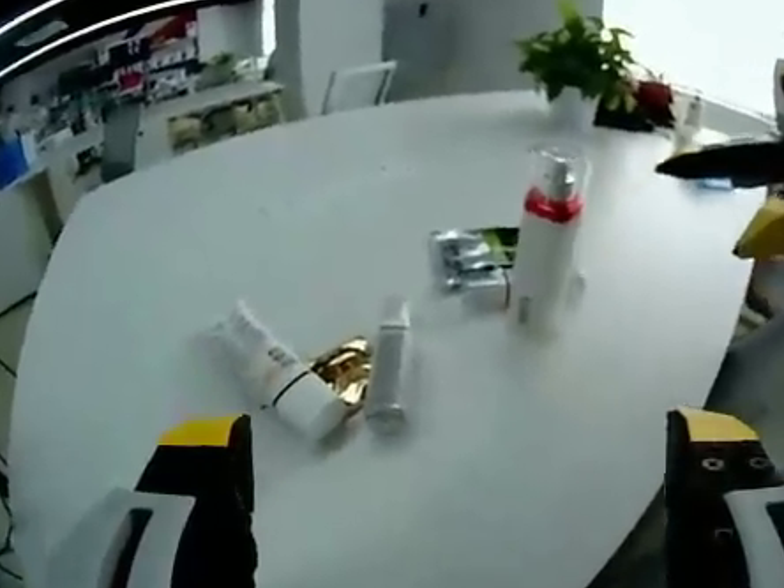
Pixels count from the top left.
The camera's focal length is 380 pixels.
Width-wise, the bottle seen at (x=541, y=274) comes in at 4.1 cm.
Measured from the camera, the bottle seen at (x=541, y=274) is 27.9 cm away.
